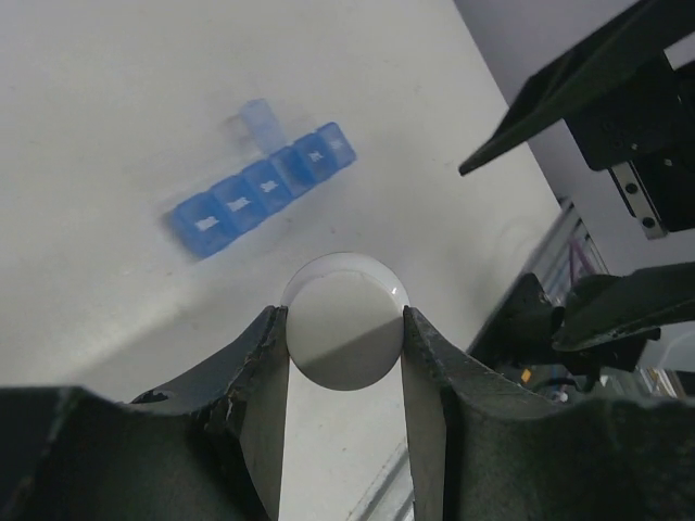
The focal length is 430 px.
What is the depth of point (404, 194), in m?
0.439
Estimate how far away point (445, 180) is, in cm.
48.6
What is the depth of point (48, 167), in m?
0.253
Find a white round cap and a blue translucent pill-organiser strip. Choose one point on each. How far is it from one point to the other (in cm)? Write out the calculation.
White round cap: at (343, 299), depth ≈ 13.6 cm
Blue translucent pill-organiser strip: at (213, 217), depth ≈ 28.6 cm
Offset in the image plane ≈ 9.9 cm
Depth offset = 28.6 - 13.6 = 15.0 cm
Total distance = sqrt(offset in the image plane^2 + depth offset^2) = sqrt(9.9^2 + 15.0^2) = 18.0 cm
